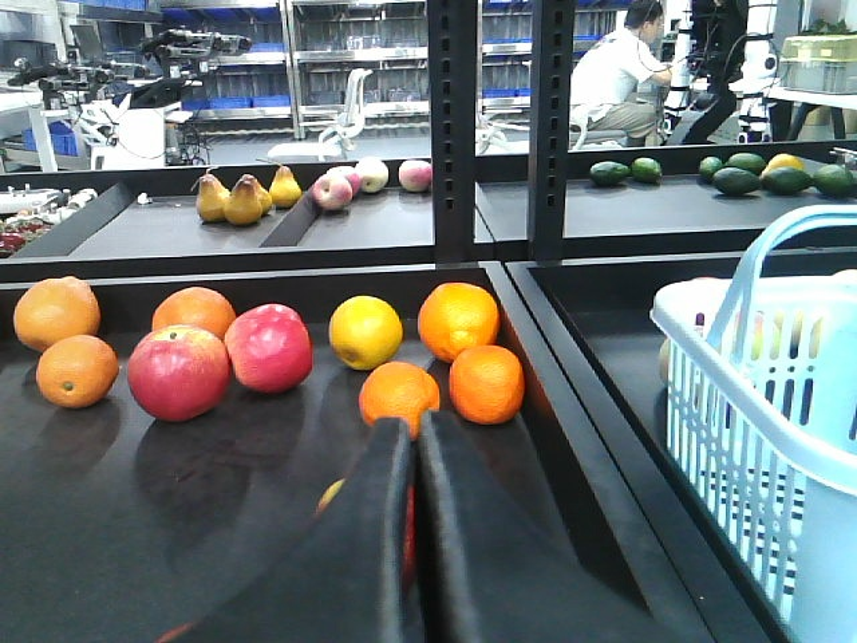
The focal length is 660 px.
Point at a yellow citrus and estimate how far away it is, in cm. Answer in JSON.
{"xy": [364, 331], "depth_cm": 71.6}
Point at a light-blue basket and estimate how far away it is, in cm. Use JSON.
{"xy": [750, 403], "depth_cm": 38.2}
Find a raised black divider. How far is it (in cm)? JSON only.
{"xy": [563, 403], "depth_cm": 54.5}
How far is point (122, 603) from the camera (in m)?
0.447
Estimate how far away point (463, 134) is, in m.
0.852
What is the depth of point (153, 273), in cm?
95.7
